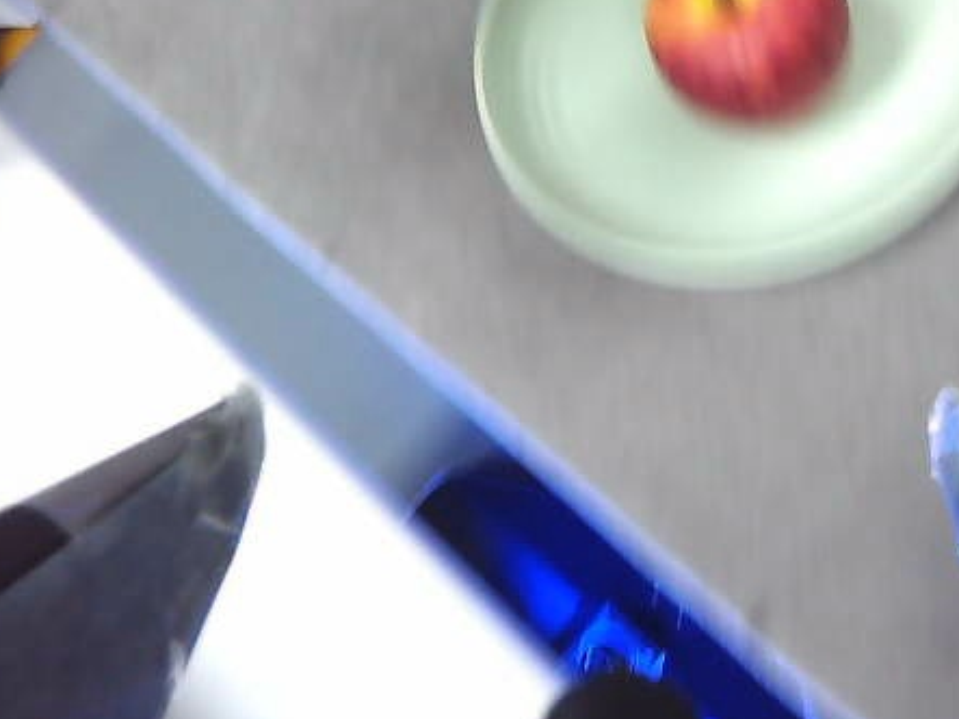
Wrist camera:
Operator: Find a plate. Give the pixel, then the depth in millimeters. It may not be in the frame, in which case answer "unknown".
Robot: (589, 146), 387 mm
